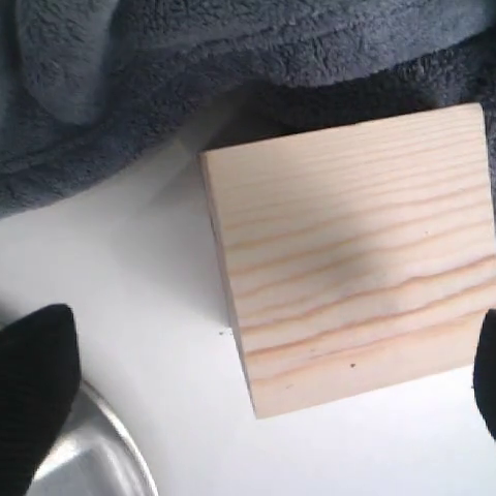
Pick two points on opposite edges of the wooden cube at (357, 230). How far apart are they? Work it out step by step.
Actual span ~ 7.4 cm
Edge pixels: (339, 127), (386, 386)
Apparent span = sqrt((386 - 339)**2 + (386 - 127)**2) = 263 px
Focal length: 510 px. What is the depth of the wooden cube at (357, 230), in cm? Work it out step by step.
Distance from the camera = focal length * actual span / apparent span = 510 * 7.4 / 263 = 14.3 cm
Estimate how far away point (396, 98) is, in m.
0.170
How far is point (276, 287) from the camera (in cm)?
13.8
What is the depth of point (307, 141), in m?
0.137
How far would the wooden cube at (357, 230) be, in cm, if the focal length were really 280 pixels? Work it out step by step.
Distance from the camera = focal length * actual span / apparent span = 280 * 7.4 / 263 = 7.9 cm
